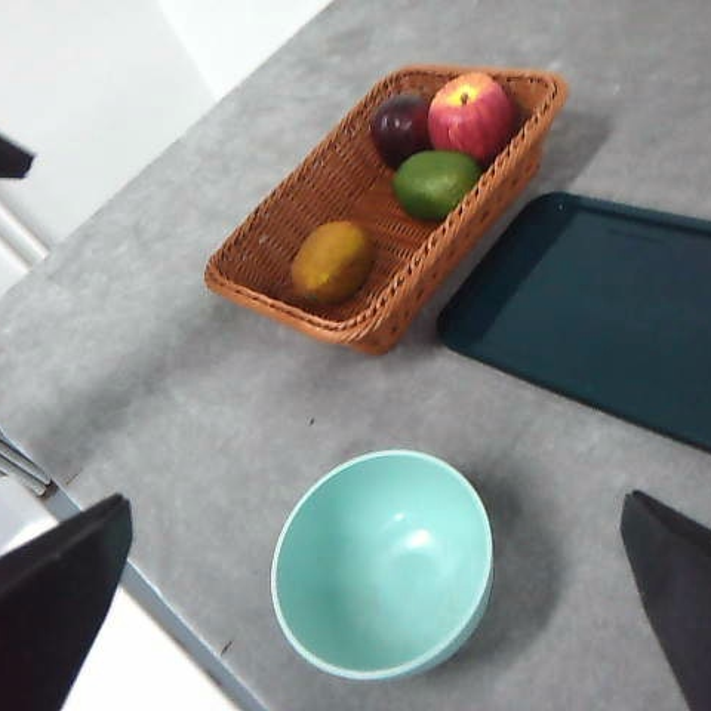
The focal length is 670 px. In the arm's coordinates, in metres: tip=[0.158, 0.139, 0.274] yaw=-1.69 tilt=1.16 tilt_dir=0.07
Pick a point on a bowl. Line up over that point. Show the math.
Bowl: at (382, 563)
Spot straight below the gripper: below the image
Error right in the image ≈ -0.097 m
Error up in the image ≈ 0.116 m
Image right, in the arm's axes = (cos(yaw), sin(yaw)) = (cos(-1.69), sin(-1.69)) = (-0.119, -0.993)
Image up, in the arm's axes = (-sin(yaw), cos(yaw)) = (0.993, -0.119)
Move = error right × image right + error up × image up = -0.097 × (-0.119, -0.993) + 0.116 × (0.993, -0.119) = (0.127, 0.083) m
Target = tip + move = (0.158, 0.139) + (0.127, 0.083) = (0.285, 0.222) m
Length of the move = √(0.127² + 0.083²) = 0.152 m
Lined up before the move (within 0.02 m)? 0.152 ≥ 0.02, so no
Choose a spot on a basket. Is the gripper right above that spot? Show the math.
Basket: at (379, 317)
Spot straight below the gripper: below the image
Error right in the image ≈ -0.074 m
Error up in the image ≈ 0.257 m
Image right, in the arm's axes = (cos(yaw), sin(yaw)) = (cos(-1.69), sin(-1.69)) = (-0.119, -0.993)
Image up, in the arm's axes = (-sin(yaw), cos(yaw)) = (0.993, -0.119)
Move = error right × image right + error up × image up = -0.074 × (-0.119, -0.993) + 0.257 × (0.993, -0.119) = (0.264, 0.043) m
Target = tip + move = (0.158, 0.139) + (0.264, 0.043) = (0.422, 0.182) m
Length of the move = √(0.264² + 0.043²) = 0.267 m
Lined up (within 0.02 m)? 0.267 ≥ 0.02, so no
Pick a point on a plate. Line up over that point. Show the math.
Plate: at (661, 328)
Spot straight below the gripper: below the image
Error right in the image ≈ 0.093 m
Error up in the image ≈ 0.240 m
Image right, in the arm's axes = (cos(yaw), sin(yaw)) = (cos(-1.69), sin(-1.69)) = (-0.119, -0.993)
Image up, in the arm's axes = (-sin(yaw), cos(yaw)) = (0.993, -0.119)
Move = error right × image right + error up × image up = 0.093 × (-0.119, -0.993) + 0.240 × (0.993, -0.119) = (0.227, -0.121) m
Target = tip + move = (0.158, 0.139) + (0.227, -0.121) = (0.385, 0.018) m
Length of the move = √(0.227² + (-0.121)²) = 0.257 m
Lined up before the move (within 0.02 m)? 0.257 ≥ 0.02, so no
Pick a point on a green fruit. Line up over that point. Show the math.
Green fruit: at (437, 181)
Spot straight below the gripper: below the image
Error right in the image ≈ -0.024 m
Error up in the image ≈ 0.380 m
Image right, in the arm's axes = (cos(yaw), sin(yaw)) = (cos(-1.69), sin(-1.69)) = (-0.119, -0.993)
Image up, in the arm's axes = (-sin(yaw), cos(yaw)) = (0.993, -0.119)
Move = error right × image right + error up × image up = -0.024 × (-0.119, -0.993) + 0.380 × (0.993, -0.119) = (0.380, -0.021) m
Target = tip + move = (0.158, 0.139) + (0.380, -0.021) = (0.538, 0.118) m
Length of the move = √(0.380² + (-0.021)²) = 0.381 m
Lined up before the move (within 0.02 m)? 0.381 ≥ 0.02, so no
